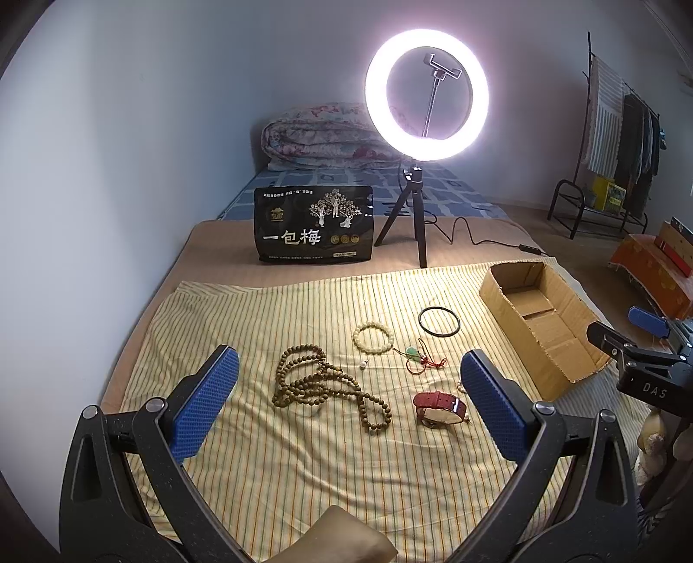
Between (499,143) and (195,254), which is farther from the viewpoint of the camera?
(499,143)

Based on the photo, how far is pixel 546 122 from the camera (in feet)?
4.601

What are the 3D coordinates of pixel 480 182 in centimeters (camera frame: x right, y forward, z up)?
(100.9, 175.0, 68.6)

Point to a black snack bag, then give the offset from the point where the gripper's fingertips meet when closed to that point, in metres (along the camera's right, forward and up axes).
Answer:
(314, 225), offset (-0.061, 0.378, 0.126)

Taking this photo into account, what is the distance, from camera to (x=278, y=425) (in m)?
0.267

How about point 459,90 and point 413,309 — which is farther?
point 459,90

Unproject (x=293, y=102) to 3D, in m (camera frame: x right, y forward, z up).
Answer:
(-0.317, 1.336, 1.018)

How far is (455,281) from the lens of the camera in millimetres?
493

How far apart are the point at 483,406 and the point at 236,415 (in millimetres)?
289

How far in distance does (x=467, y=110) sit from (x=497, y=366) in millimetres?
454

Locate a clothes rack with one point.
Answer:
(624, 139)

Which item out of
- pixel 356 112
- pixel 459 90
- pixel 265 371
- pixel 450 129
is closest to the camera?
pixel 265 371

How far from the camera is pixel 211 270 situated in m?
0.503

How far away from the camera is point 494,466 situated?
212 mm

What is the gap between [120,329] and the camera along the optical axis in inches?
13.17

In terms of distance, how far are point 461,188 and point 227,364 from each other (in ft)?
3.922

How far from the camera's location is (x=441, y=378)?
1.046ft

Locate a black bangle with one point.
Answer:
(438, 321)

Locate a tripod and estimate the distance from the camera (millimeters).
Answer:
(416, 189), 497 millimeters

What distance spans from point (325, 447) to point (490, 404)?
23.7cm

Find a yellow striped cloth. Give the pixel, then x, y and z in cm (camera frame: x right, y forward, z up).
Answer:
(303,468), at (-4.6, 22.7, -20.9)

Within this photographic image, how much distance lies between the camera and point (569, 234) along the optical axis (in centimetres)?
149.9

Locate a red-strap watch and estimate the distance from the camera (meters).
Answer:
(440, 408), 0.240 meters
